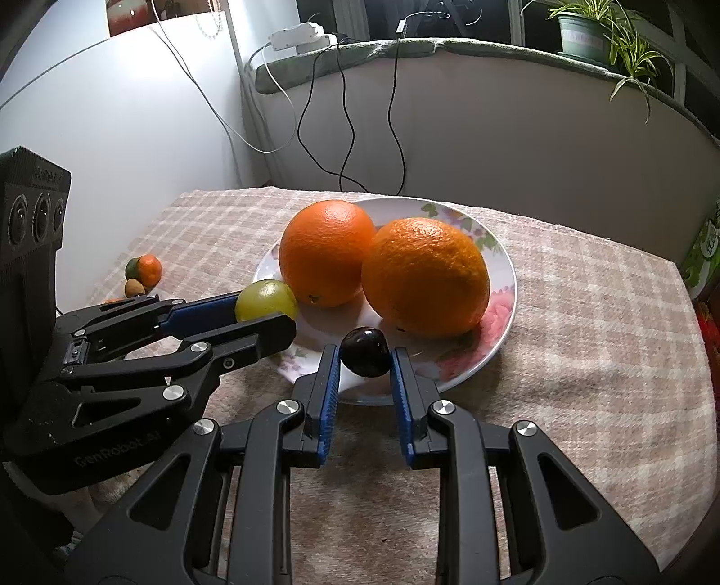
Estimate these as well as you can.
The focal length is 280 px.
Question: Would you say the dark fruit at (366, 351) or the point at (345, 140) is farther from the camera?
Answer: the point at (345, 140)

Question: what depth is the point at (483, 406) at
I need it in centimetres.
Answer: 13.7 cm

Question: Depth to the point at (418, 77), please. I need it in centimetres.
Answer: 39.6 cm

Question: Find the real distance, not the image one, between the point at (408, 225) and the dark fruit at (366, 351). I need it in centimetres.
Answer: 6.3 cm

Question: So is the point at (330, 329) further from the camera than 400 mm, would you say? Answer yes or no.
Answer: no

